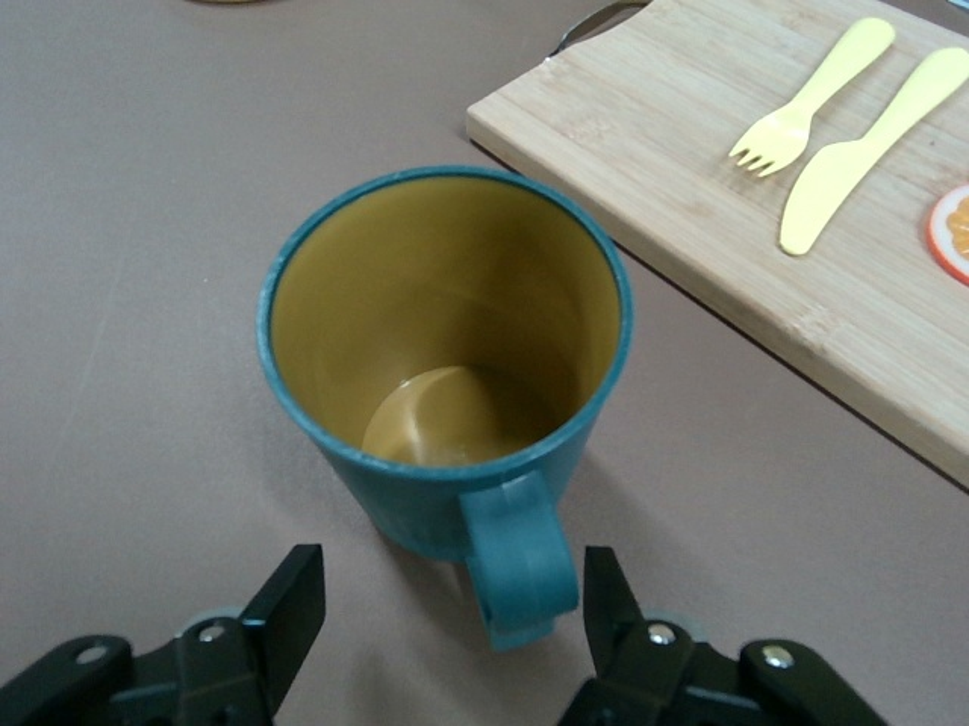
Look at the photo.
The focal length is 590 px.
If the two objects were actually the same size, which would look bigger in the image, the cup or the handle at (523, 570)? the handle
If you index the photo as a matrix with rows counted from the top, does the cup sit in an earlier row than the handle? yes
